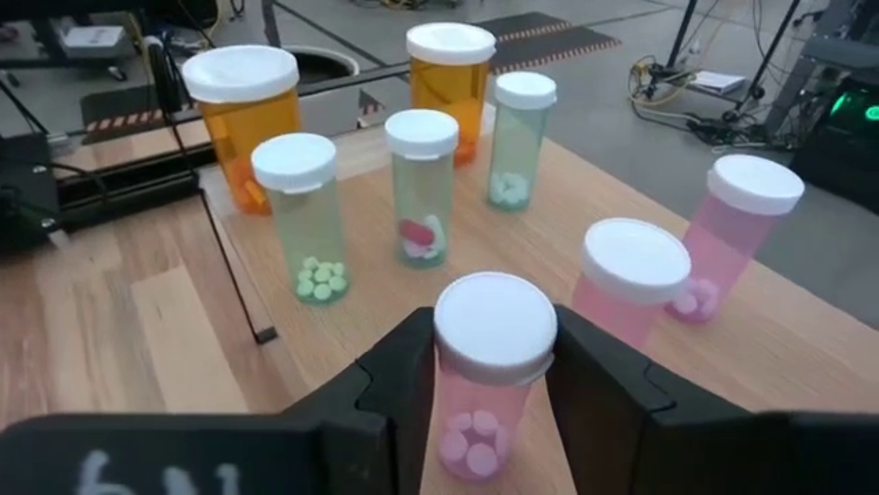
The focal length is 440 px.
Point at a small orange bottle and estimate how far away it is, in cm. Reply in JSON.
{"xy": [449, 47], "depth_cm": 21.7}
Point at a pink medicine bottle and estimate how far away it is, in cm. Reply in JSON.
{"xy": [636, 259], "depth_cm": 10.9}
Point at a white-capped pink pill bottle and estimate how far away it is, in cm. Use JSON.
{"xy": [496, 311], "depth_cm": 9.7}
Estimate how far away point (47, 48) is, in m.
2.702
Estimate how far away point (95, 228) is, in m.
0.425
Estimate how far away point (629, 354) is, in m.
0.077
